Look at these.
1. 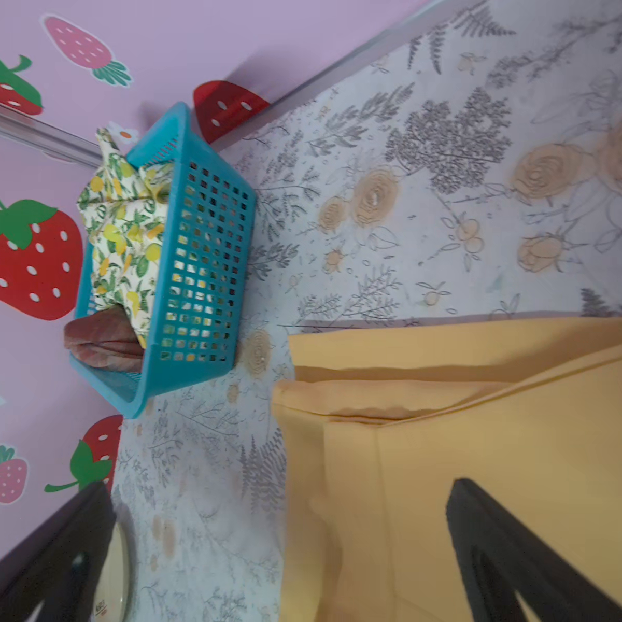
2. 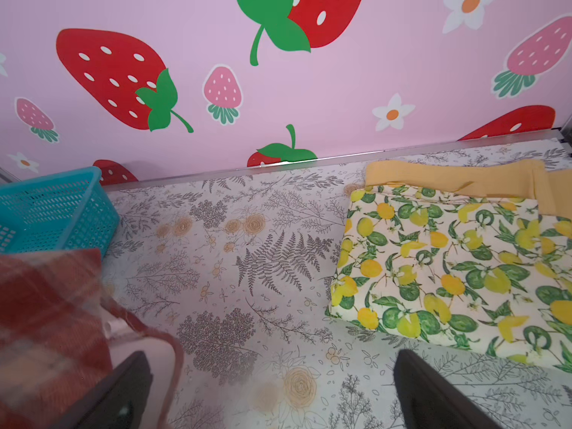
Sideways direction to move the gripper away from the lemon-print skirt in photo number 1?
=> right
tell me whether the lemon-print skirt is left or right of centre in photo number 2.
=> right
